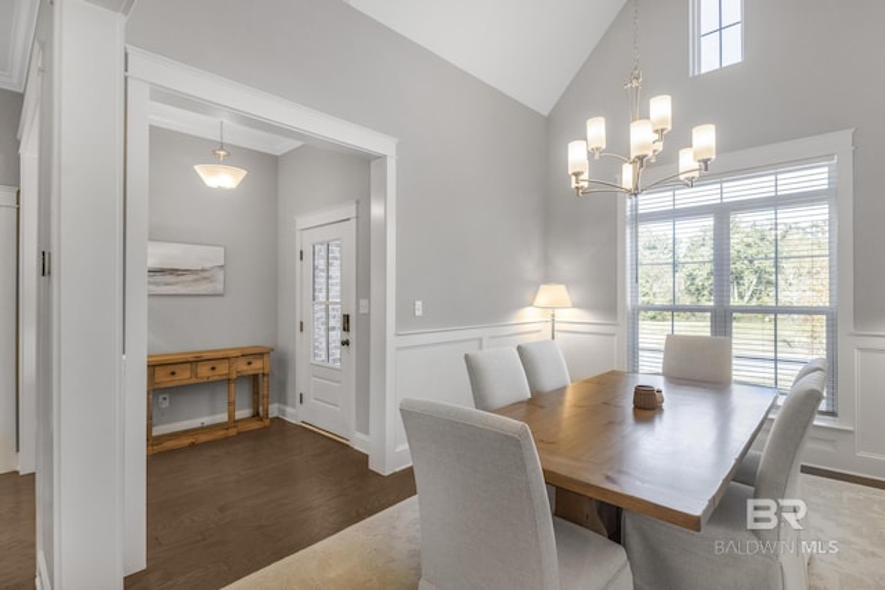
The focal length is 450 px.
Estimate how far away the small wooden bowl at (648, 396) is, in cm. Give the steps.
Endpoints: (632, 397), (664, 397)
Actual size ~ 15.5 cm
Size in pixels = 664 - 632 = 32 px
Depth = focal length * actual size / size in pixels = 450 * 15.5 / 32 = 218.0 cm
